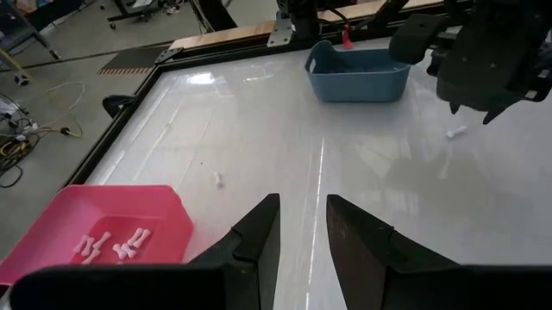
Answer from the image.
To place the grey-blue bin located at (354, 76) at the pink bin located at (89, 210), the robot would have to move it horizontally to the left in the image.
The correct sideways move for the gripper to avoid the small white bone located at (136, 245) is to the right.
The pink bin located at (89, 210) is the target; the vertical direction the grey-blue bin located at (354, 76) needs to travel in the image is down.
Gripper direction (vertical, image) to get away from the small white bone: up.
